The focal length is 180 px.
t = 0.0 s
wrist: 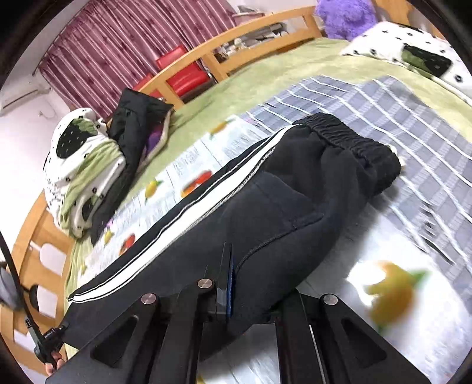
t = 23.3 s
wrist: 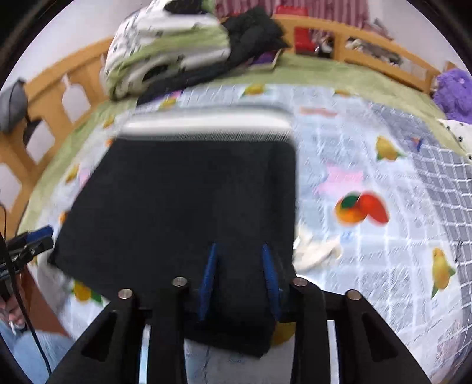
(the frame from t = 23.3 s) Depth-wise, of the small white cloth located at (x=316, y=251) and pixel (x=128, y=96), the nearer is the small white cloth located at (x=316, y=251).
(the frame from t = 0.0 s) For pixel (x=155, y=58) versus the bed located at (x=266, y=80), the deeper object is pixel (x=155, y=58).
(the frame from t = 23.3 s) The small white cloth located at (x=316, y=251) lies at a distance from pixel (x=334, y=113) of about 12.1 inches.
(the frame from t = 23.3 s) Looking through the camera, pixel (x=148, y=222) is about 6.6 inches away.
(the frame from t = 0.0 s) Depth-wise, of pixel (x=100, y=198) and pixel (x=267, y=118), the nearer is pixel (x=267, y=118).
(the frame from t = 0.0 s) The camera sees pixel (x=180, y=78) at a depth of 57.3 inches.
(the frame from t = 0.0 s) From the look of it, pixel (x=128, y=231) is 16.1 inches from the camera.
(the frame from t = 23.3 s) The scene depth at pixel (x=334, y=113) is 12.6 inches.
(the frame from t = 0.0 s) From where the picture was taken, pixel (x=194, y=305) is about 2.5 inches away.
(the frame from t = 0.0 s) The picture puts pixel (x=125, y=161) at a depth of 22.2 inches.
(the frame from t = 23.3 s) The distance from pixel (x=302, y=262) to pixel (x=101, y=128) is 27.1 inches.
